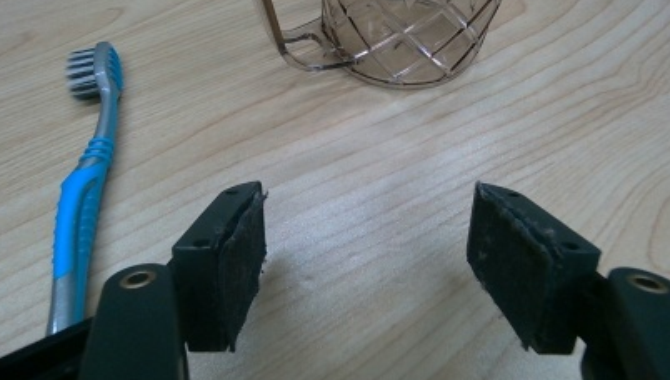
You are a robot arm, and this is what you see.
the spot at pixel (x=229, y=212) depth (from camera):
78 mm
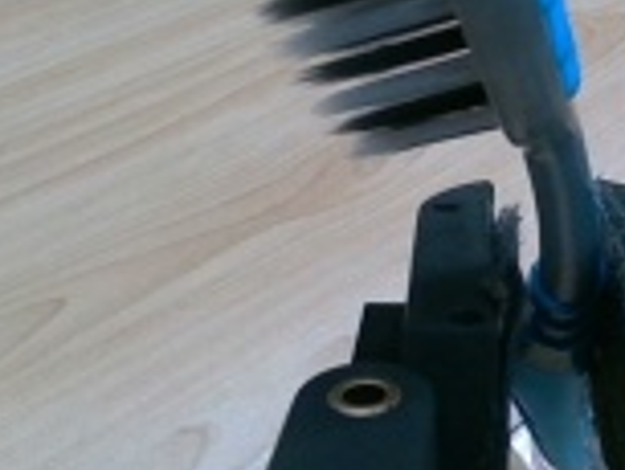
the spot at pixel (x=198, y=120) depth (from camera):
324 mm
